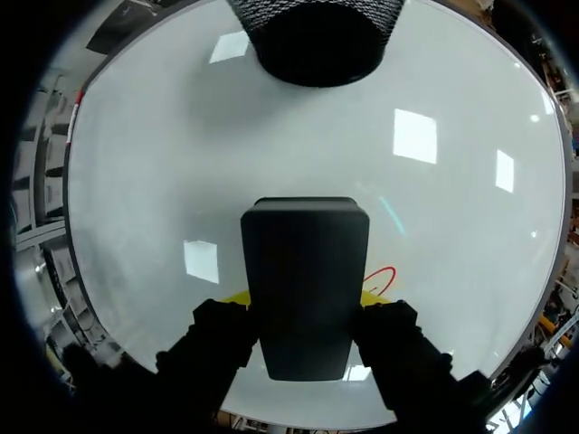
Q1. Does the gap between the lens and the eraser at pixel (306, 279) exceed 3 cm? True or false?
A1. true

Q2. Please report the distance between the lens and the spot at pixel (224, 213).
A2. 10.7 cm

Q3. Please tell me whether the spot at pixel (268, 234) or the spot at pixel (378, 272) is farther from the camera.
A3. the spot at pixel (378, 272)

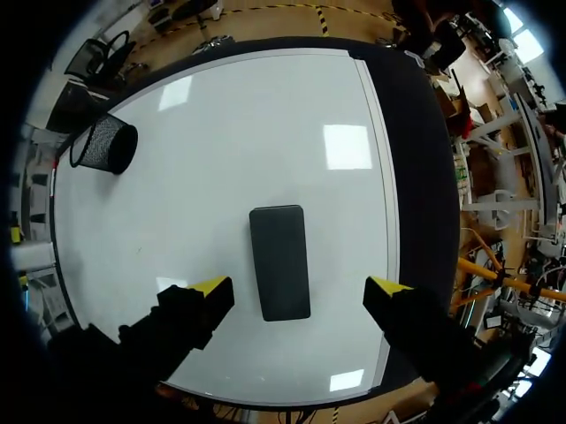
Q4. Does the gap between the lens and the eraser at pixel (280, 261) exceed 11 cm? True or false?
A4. true

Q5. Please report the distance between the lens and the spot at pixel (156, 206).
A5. 19.3 cm

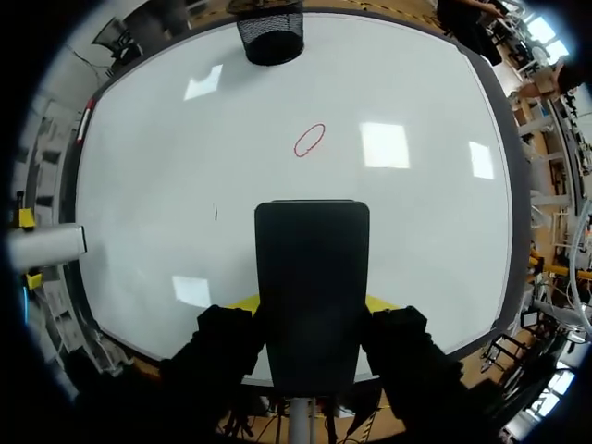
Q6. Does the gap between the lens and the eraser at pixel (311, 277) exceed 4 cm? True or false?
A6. true

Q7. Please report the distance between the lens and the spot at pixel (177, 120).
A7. 19.0 cm

